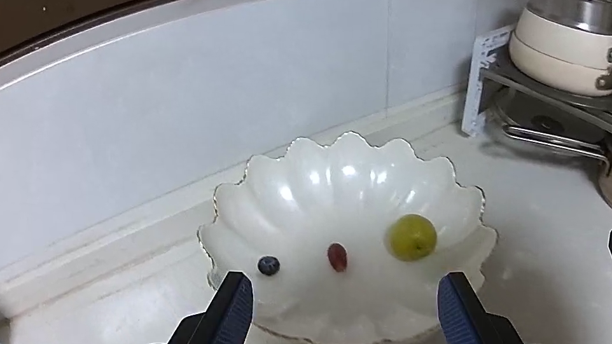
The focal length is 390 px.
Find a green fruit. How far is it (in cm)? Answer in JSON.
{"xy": [411, 236], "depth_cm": 37.8}
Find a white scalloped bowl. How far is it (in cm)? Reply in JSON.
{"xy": [308, 199], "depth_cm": 46.4}
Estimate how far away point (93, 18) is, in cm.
32.1
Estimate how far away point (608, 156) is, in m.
0.45
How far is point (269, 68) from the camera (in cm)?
40.9
